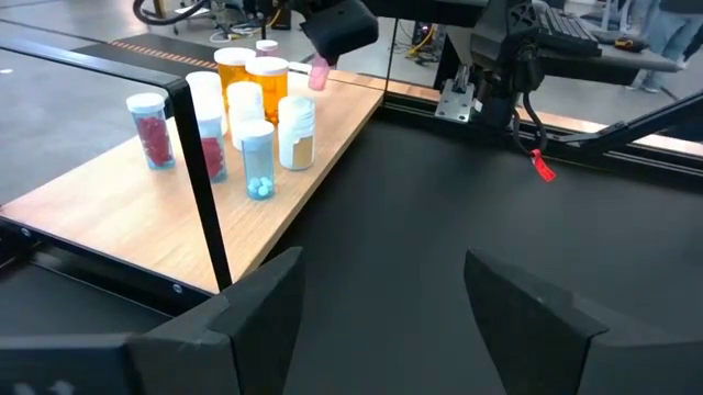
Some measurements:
* **distance to the spot at pixel (649, 138) minus distance to the spot at pixel (313, 240) (millimetres):** 218
* **the spot at pixel (613, 213) camera distance (millimetres):** 406
* **distant one of the spot at pixel (118, 168), the spot at pixel (177, 236):** spot at pixel (118, 168)
* **estimated 3D distance, the spot at pixel (147, 380) to the spot at pixel (272, 200) (millimetres):** 266
* **more distant of the spot at pixel (147, 380) / the spot at pixel (272, 200):** spot at pixel (272, 200)
